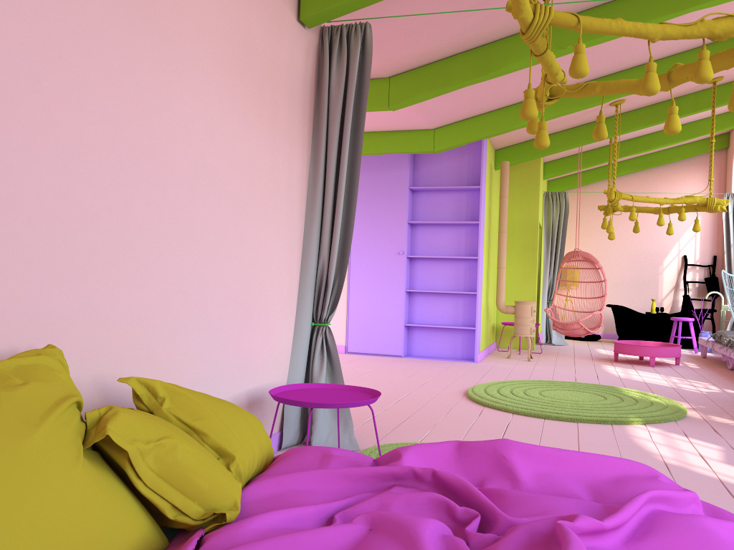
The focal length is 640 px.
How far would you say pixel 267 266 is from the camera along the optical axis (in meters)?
3.69

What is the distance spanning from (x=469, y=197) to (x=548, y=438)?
191 inches

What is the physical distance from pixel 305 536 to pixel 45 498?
0.61m

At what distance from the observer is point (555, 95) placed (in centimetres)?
457

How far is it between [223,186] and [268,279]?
70 centimetres

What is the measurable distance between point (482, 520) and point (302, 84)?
3050mm

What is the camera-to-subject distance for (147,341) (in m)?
2.65

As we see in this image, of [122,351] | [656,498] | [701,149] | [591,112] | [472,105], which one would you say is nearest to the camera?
[656,498]

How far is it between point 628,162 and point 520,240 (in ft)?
13.2

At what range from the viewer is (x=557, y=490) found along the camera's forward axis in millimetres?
2132

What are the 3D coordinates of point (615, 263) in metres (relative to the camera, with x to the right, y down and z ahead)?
(5.08, -0.39, 12.99)

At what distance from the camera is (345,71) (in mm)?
4153

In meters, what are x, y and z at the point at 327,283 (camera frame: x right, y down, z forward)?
(-0.26, 0.01, 4.19)

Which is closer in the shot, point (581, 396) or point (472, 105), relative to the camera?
point (581, 396)

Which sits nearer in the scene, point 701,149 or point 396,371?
point 396,371

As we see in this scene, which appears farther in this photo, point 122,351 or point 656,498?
point 122,351

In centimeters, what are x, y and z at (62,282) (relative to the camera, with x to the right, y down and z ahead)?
(-106, 0, 220)

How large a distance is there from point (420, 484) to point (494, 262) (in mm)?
8289

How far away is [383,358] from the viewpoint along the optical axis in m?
8.59

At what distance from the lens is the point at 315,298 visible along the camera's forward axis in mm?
4214

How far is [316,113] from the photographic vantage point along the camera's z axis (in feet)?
14.0

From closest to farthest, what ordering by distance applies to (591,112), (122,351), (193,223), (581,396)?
(122,351) → (193,223) → (581,396) → (591,112)

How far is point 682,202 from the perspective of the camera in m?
8.36
